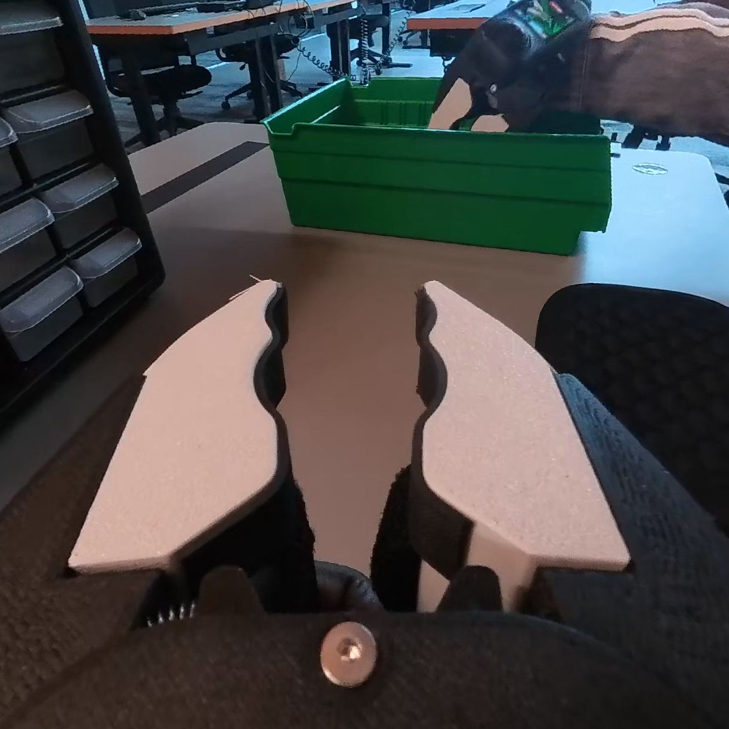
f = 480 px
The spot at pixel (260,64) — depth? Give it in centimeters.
about 292 centimeters

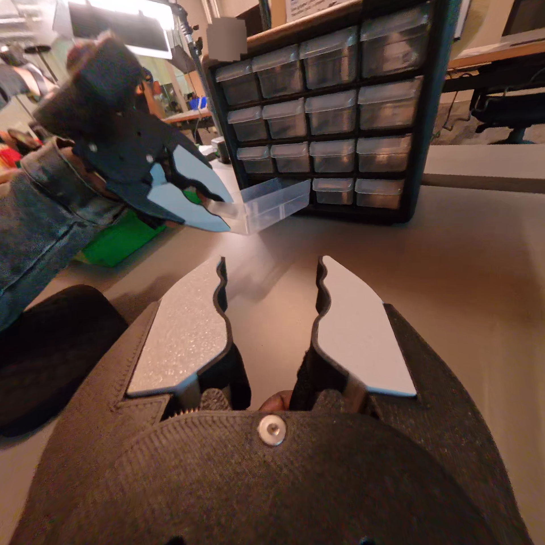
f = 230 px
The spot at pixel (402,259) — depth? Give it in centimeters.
about 26 centimeters

